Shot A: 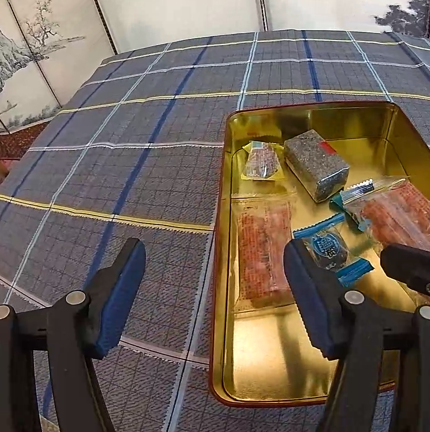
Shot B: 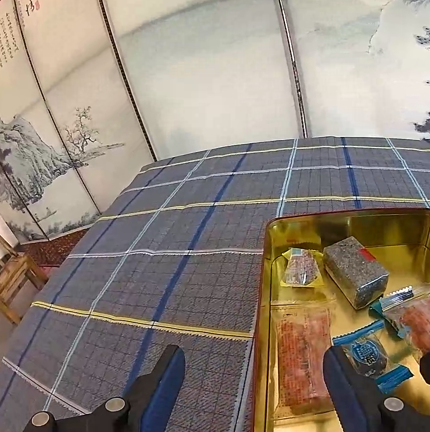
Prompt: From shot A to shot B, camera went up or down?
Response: Up.

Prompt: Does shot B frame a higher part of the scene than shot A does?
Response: Yes.

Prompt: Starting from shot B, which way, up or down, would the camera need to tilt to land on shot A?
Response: Down.

